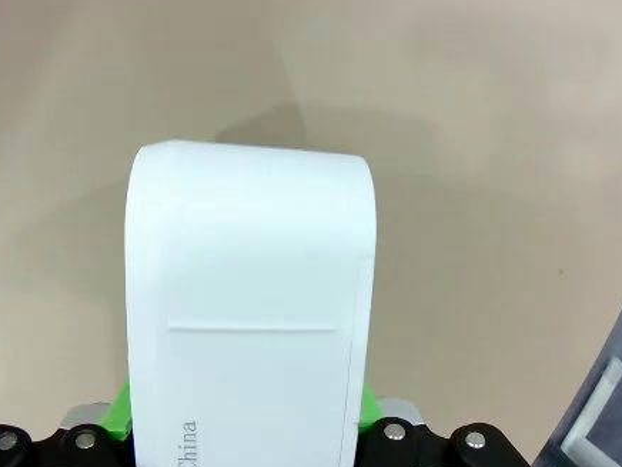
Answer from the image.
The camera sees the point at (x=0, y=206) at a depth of 15.5 cm.
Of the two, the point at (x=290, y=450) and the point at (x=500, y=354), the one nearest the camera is the point at (x=290, y=450).
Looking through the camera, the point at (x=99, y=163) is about 15.8 cm away.
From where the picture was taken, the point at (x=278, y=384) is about 9.4 cm away.
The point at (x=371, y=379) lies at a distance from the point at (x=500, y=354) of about 5.0 cm.
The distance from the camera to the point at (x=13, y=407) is 16.1 cm.
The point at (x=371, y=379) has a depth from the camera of 17.5 cm.
